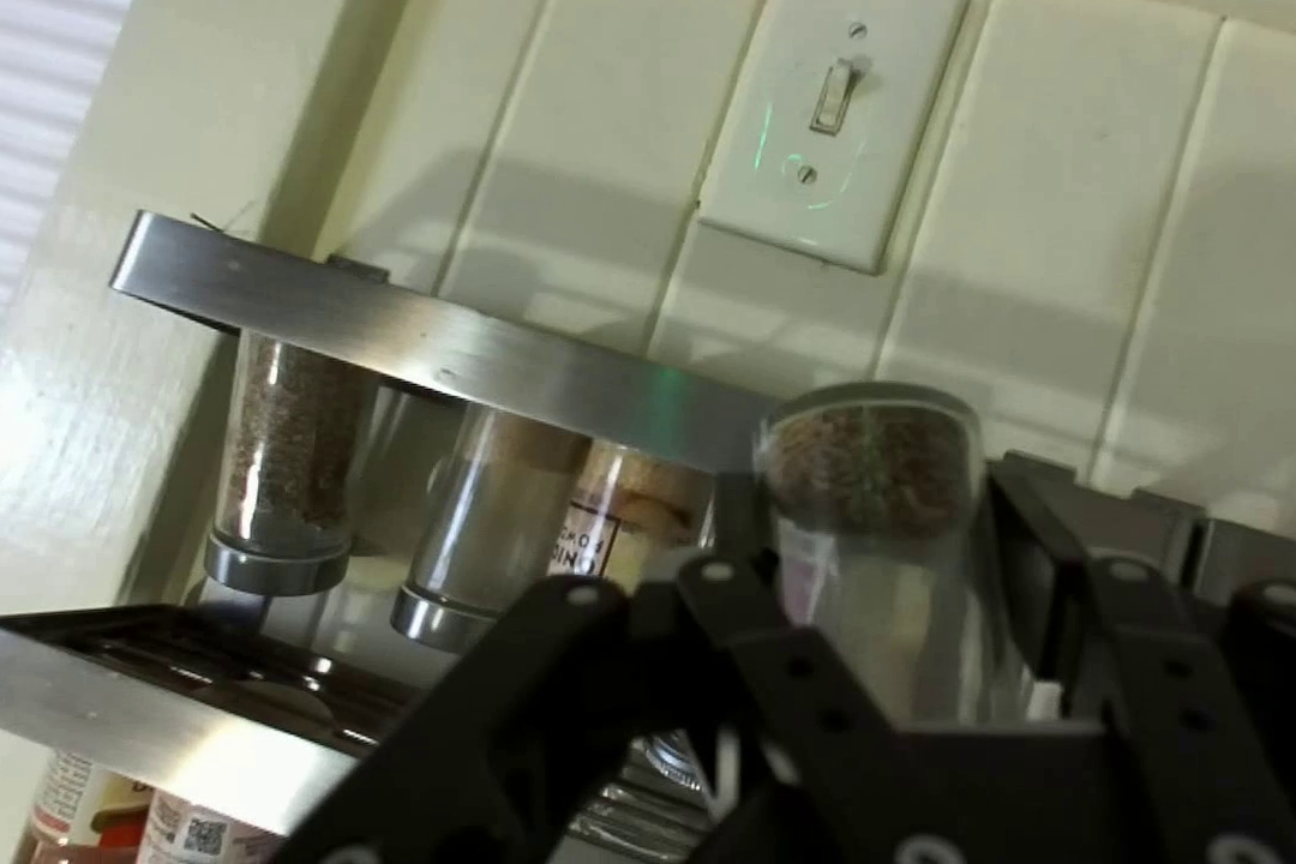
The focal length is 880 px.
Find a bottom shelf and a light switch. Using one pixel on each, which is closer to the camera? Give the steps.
Bottom shelf: at (139, 720), depth ≈ 23.7 cm
Light switch: at (832, 133), depth ≈ 32.4 cm
Compare the depths: 23.7 < 32.4
Closer: bottom shelf
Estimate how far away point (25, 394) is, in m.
0.32
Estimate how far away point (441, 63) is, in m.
0.34
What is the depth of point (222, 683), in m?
0.28
